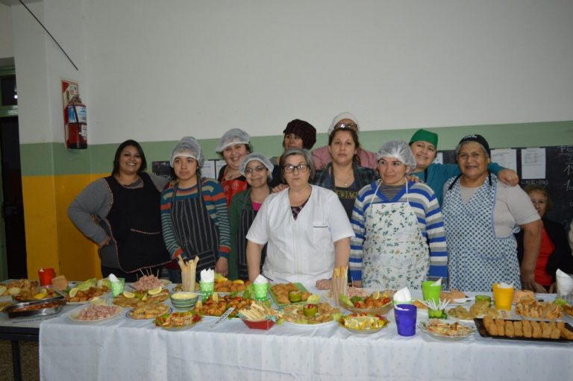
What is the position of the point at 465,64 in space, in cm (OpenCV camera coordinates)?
(211, -148, 481)

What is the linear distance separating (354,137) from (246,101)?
7.87 feet

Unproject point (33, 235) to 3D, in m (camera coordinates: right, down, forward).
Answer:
(-3.29, 0.59, 5.32)

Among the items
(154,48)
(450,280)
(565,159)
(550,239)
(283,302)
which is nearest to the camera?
(283,302)

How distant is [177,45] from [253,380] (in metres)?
4.72

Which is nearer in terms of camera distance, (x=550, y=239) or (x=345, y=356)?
(x=345, y=356)

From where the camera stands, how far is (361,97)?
5.11m

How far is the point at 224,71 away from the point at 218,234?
266 cm

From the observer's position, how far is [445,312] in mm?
2387

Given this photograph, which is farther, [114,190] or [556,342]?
[114,190]

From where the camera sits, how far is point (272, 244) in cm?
312

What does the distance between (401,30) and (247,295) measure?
12.6ft

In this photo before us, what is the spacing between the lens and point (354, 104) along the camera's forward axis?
16.8 feet

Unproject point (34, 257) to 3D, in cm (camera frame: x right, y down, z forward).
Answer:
(-328, 87, 533)

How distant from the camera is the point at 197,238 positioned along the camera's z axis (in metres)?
3.63

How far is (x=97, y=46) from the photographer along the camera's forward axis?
5.84 m

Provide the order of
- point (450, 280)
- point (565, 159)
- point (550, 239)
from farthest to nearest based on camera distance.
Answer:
point (565, 159) → point (550, 239) → point (450, 280)

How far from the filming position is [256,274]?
319cm

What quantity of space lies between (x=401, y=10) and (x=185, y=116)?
3090 millimetres

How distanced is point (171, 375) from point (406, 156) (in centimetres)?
220

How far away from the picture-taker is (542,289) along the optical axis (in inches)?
137

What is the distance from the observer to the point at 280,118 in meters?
5.35

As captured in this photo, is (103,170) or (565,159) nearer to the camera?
(565,159)
